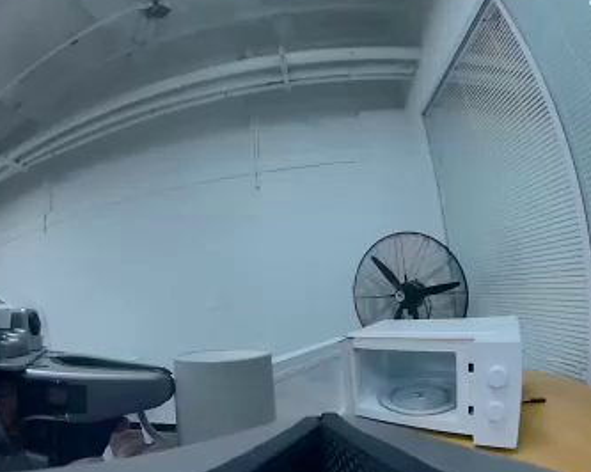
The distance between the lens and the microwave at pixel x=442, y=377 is 70 centimetres.
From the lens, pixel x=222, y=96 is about 202 centimetres away.
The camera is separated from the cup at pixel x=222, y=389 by 16 centimetres.
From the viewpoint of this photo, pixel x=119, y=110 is 197 centimetres away.
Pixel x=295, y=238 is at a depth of 203 centimetres.
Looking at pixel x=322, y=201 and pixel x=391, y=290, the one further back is pixel x=322, y=201.
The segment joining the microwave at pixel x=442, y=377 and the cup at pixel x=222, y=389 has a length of 82 centimetres.
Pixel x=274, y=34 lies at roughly 200 centimetres from the camera.
